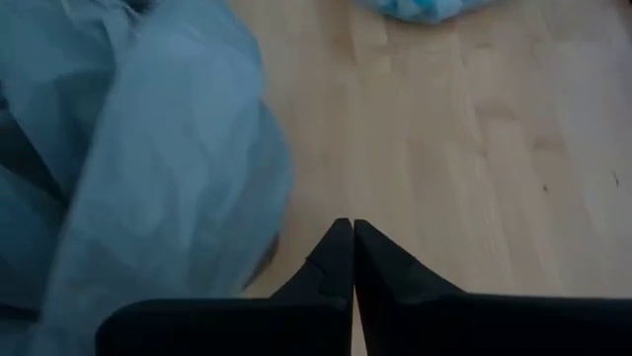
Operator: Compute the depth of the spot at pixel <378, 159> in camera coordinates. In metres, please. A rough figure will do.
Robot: The distance from the camera to the spot at pixel <378, 159> is 0.39 metres.
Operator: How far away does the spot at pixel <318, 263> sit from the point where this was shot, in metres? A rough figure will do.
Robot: The range from the camera to the spot at pixel <318, 263> is 0.07 metres.
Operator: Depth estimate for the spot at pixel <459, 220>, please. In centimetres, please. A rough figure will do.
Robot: From where the picture was taken, the spot at pixel <459, 220> is about 36 centimetres away.
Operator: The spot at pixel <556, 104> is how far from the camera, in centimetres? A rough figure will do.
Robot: The range from the camera to the spot at pixel <556, 104> is 40 centimetres.
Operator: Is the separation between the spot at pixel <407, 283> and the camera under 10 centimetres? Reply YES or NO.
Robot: YES
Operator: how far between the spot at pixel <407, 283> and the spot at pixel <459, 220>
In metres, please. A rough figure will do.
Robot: Taking depth into account, the spot at pixel <407, 283> and the spot at pixel <459, 220> are 0.33 metres apart.
